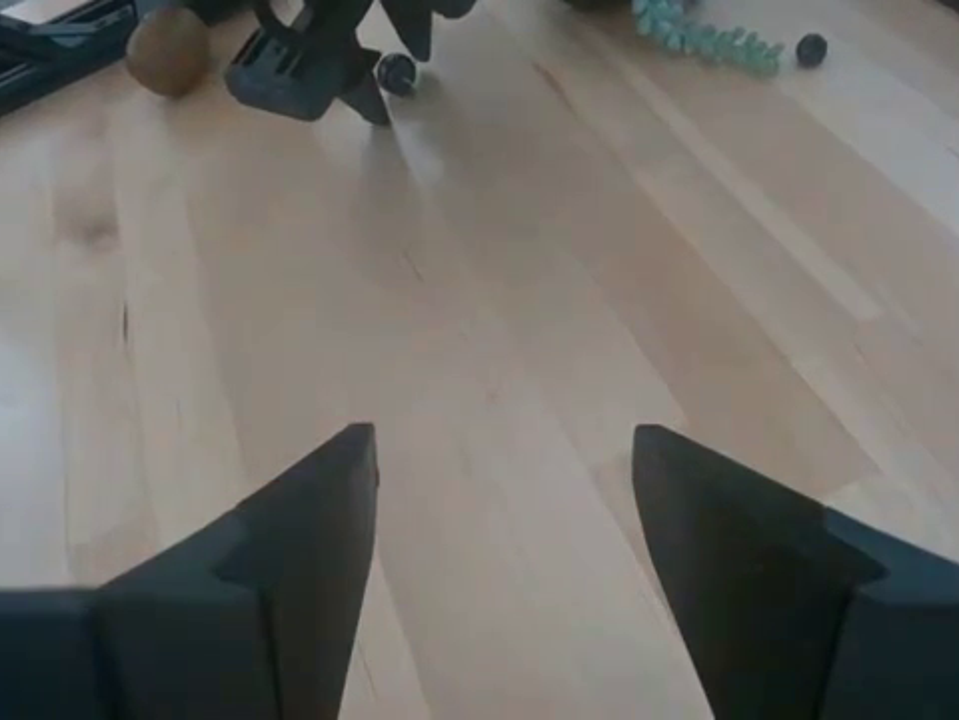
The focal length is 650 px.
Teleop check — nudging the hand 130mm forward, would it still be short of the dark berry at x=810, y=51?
yes
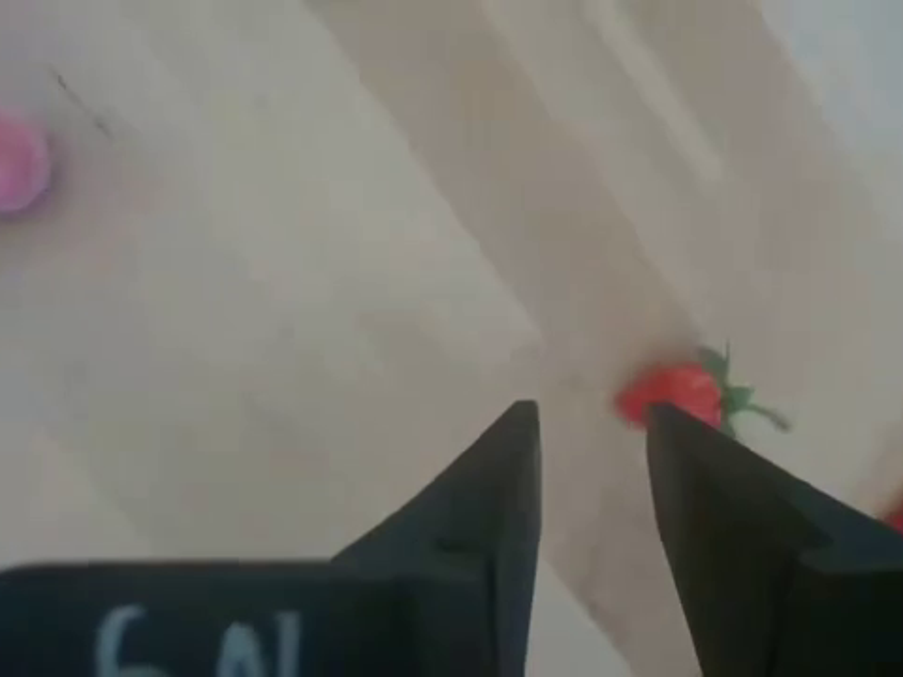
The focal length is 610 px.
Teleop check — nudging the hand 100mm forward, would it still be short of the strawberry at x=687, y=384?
no
